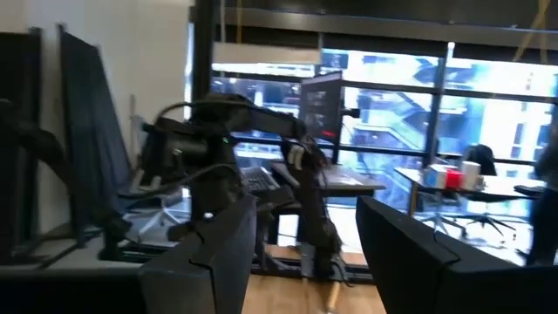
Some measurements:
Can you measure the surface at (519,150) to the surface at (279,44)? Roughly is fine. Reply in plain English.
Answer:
That's roughly 3.4 m.
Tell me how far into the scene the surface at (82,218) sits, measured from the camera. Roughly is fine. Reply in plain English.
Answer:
Its depth is about 2.7 m.
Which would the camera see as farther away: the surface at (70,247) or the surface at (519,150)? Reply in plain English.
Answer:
My answer is the surface at (519,150).
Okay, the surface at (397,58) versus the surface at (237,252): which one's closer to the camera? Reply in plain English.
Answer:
It looks like the surface at (237,252) is nearer.
